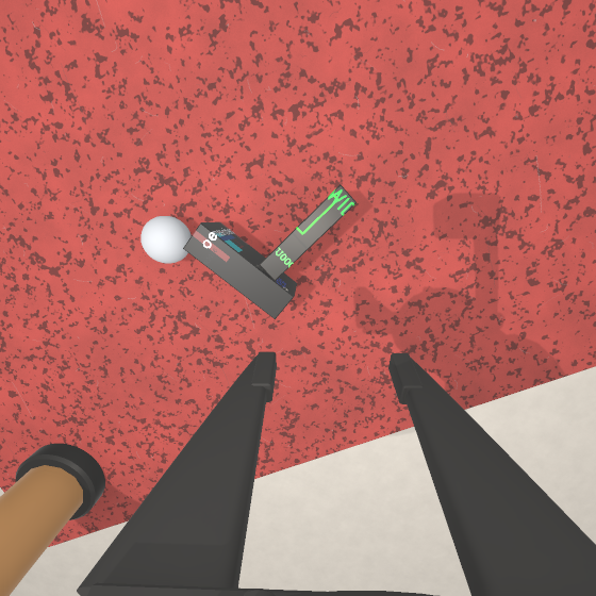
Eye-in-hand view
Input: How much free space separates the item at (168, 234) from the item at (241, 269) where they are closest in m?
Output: 0.007
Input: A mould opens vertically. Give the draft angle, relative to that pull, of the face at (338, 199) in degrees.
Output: 90
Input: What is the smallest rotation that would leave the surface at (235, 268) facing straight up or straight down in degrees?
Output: 0
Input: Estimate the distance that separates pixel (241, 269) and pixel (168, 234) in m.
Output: 0.067
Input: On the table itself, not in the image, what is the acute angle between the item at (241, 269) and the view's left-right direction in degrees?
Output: 39
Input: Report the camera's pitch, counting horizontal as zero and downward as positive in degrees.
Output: 75
